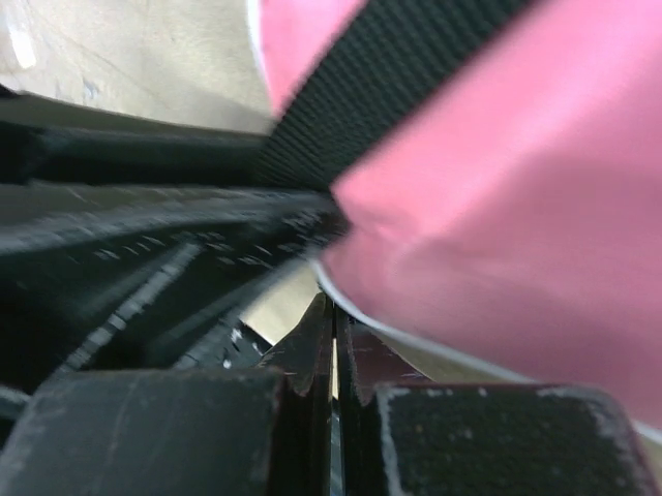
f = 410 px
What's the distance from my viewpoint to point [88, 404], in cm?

3.2 centimeters

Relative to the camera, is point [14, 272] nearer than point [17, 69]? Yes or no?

yes

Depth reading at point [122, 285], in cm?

8.5 centimeters

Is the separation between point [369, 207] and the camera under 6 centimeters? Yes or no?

no

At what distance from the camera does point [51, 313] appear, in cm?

8.2 centimeters

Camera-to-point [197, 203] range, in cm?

8.3 centimeters

